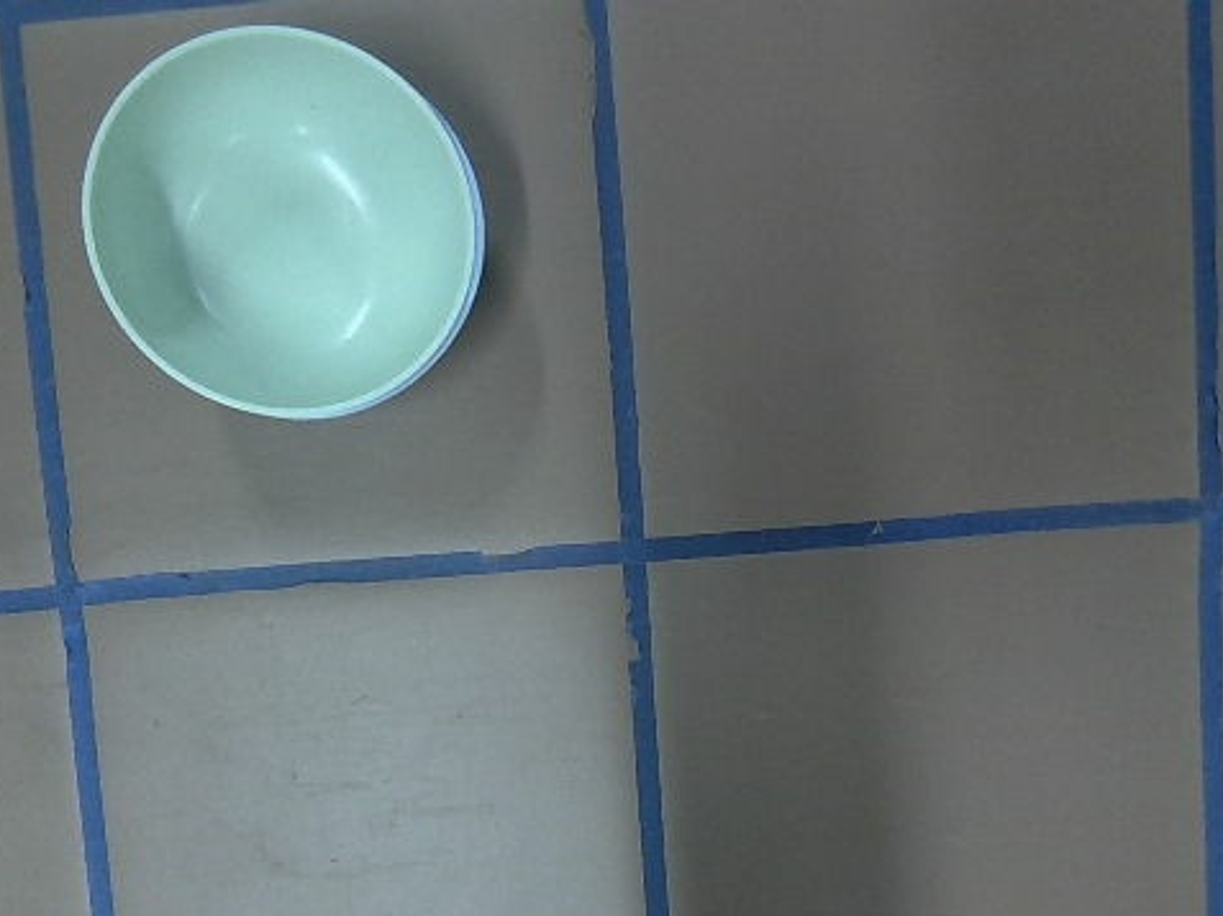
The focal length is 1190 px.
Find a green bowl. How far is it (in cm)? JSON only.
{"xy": [280, 193], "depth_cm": 47.7}
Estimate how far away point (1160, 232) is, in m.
0.486
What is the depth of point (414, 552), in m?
0.505
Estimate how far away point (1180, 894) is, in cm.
51.0
